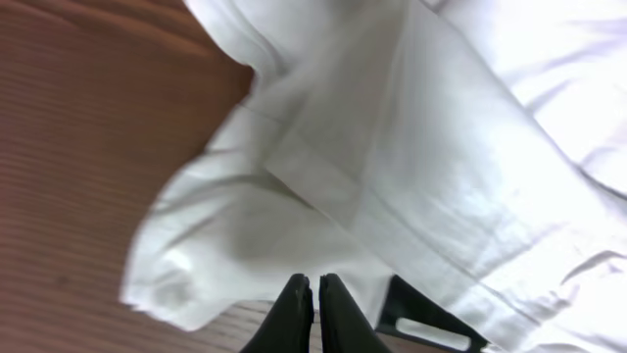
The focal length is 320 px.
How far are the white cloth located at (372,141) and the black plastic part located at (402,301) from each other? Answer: 8.8 cm.
